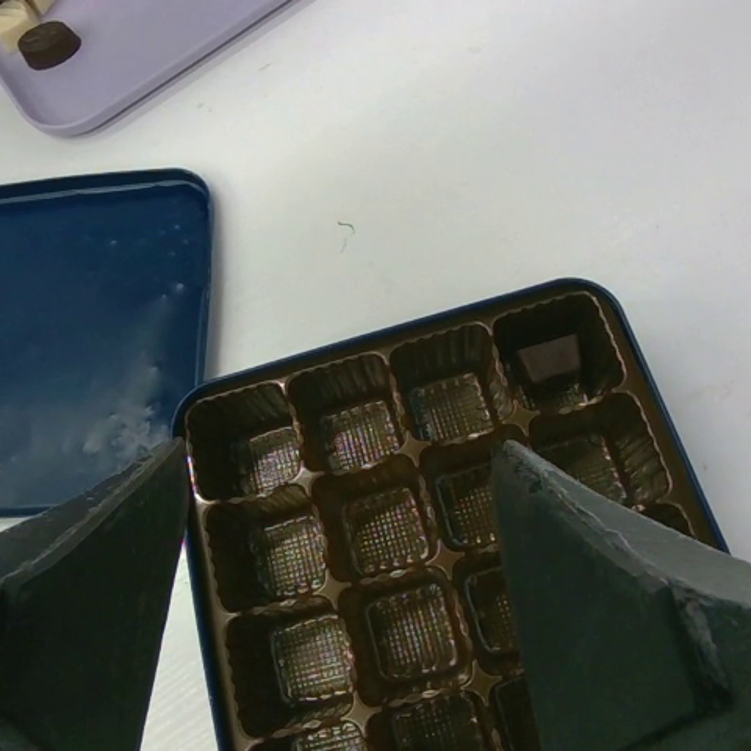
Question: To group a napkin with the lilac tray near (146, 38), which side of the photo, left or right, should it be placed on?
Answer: left

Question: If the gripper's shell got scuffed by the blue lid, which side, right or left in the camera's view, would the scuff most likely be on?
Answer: left

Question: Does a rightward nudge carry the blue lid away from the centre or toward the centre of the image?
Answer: toward the centre

